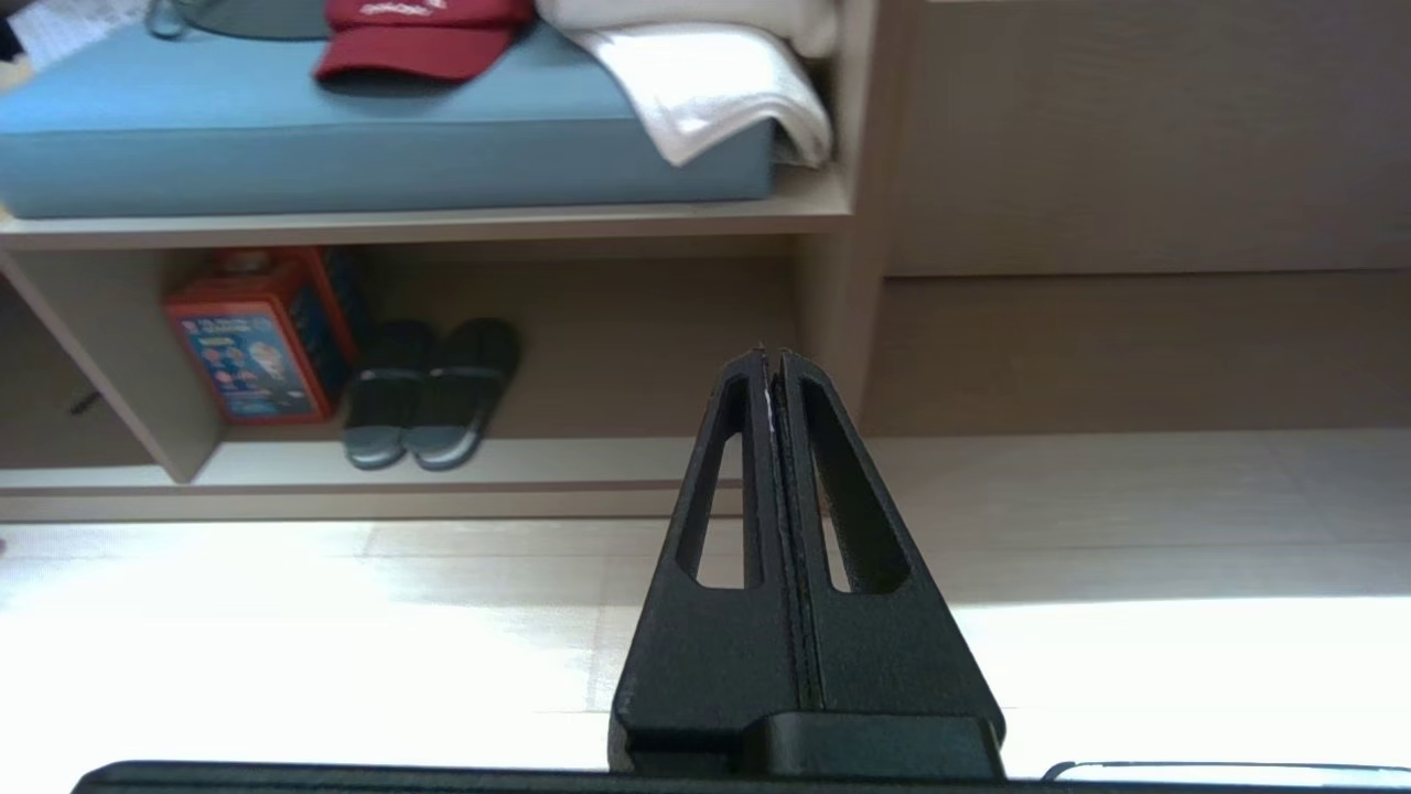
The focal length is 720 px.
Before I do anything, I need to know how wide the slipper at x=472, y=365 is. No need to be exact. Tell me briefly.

The width across the slipper at x=472, y=365 works out to 10 cm.

